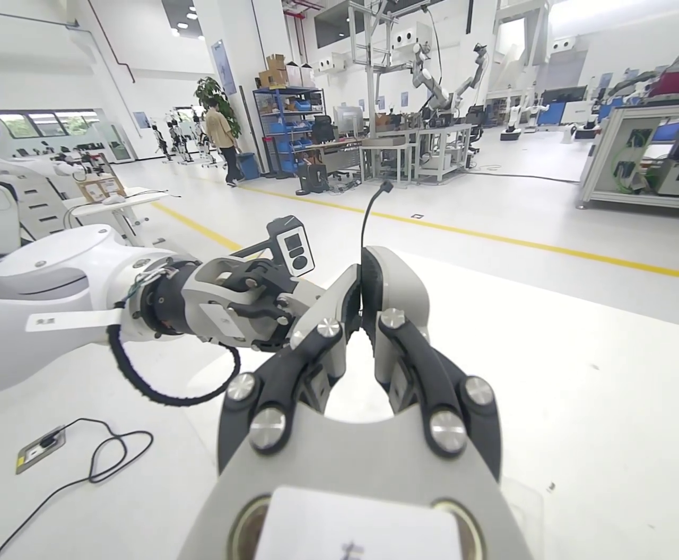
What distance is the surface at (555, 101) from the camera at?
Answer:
496.2 centimetres
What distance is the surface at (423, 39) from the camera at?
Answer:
353.9 centimetres
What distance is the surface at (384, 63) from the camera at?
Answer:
399.0 centimetres
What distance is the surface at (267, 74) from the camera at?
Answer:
430.4 centimetres
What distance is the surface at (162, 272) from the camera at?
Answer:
18.0 centimetres
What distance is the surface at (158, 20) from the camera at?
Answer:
490.9 centimetres
